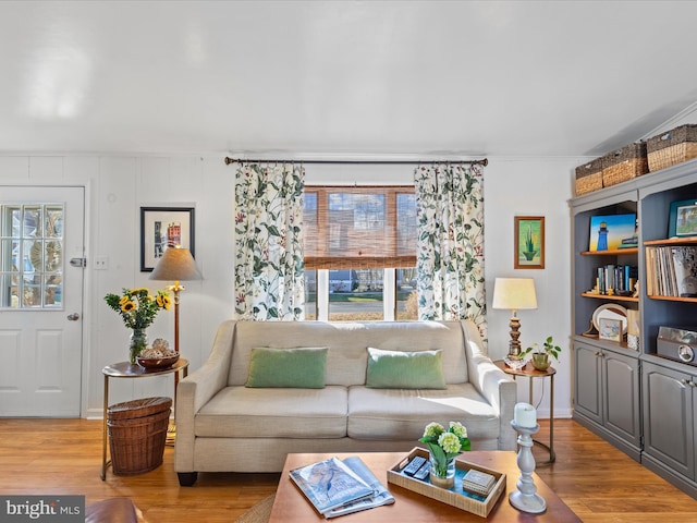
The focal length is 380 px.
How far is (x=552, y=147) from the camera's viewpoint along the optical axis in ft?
10.7

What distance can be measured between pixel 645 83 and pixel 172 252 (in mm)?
3268

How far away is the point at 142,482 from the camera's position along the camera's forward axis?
2.38 metres

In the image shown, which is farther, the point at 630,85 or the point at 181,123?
the point at 181,123

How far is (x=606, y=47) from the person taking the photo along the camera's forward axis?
73.4 inches

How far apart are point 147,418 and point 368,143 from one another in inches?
101

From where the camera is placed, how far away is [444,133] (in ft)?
9.66

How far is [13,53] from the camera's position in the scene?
1.90 metres

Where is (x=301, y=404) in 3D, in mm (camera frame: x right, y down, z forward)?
(-300, 908, 2434)

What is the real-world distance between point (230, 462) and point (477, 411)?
1521mm

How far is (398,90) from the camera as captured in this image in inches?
89.8

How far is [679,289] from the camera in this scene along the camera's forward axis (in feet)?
7.82

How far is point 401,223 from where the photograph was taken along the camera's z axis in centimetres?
342

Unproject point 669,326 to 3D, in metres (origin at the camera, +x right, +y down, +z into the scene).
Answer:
(2.17, 0.44, 2.60)

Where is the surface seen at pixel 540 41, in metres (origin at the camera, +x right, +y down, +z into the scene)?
(0.91, -1.04, 1.82)

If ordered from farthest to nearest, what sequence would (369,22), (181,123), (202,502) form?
(181,123) → (202,502) → (369,22)

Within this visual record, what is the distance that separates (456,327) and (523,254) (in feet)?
3.11

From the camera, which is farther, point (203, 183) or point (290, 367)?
point (203, 183)

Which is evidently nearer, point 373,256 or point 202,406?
point 202,406

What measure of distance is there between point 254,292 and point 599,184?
2.94m

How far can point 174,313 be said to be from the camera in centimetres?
316

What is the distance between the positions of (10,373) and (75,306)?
80 cm

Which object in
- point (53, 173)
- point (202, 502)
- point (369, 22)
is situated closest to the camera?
point (369, 22)
